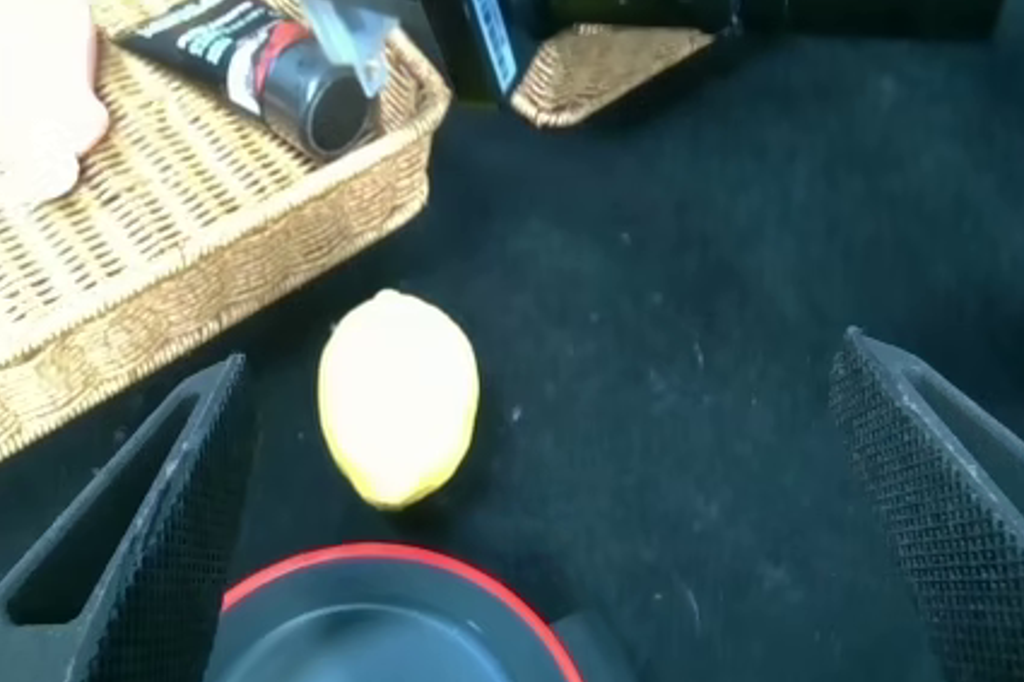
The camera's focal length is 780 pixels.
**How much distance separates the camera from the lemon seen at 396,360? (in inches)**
11.7 in

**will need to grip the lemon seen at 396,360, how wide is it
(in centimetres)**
6.2 cm

